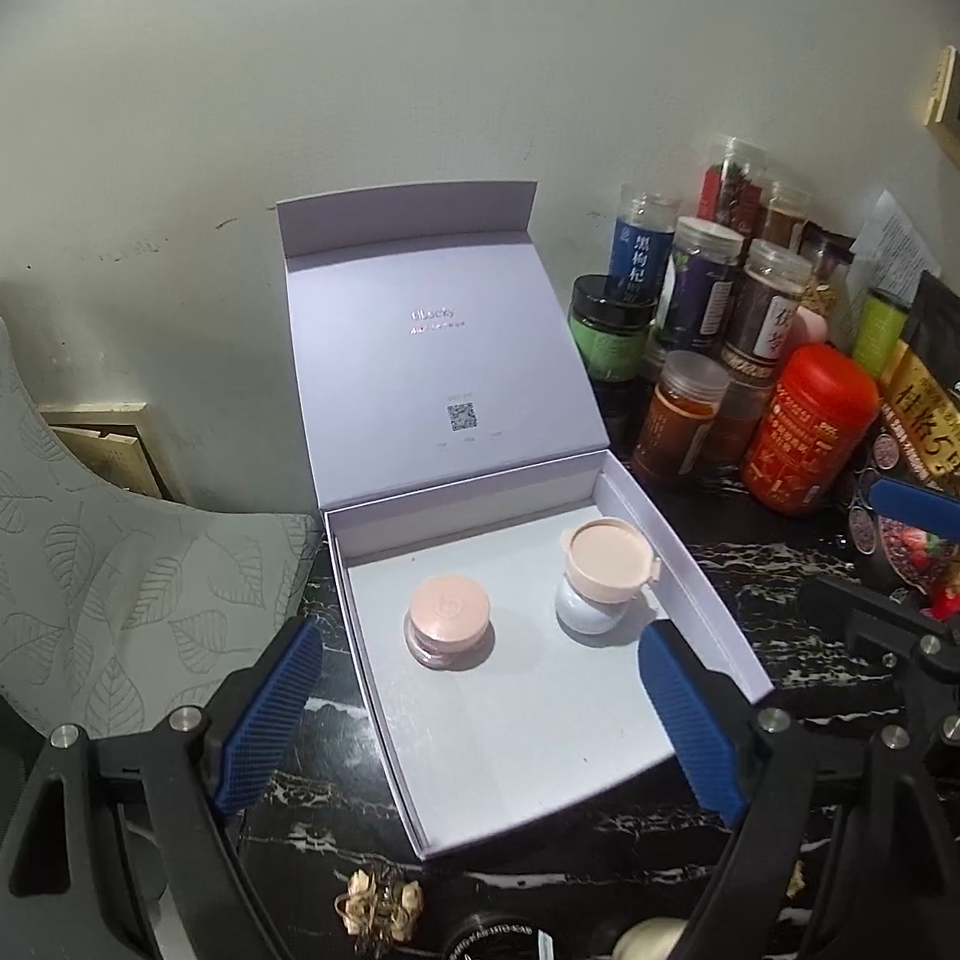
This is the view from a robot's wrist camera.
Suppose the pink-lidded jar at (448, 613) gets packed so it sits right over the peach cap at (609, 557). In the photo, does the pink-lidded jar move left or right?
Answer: Right.
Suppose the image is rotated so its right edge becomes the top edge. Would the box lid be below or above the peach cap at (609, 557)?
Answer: Below.
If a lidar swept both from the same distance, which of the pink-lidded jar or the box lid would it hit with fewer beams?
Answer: The pink-lidded jar.
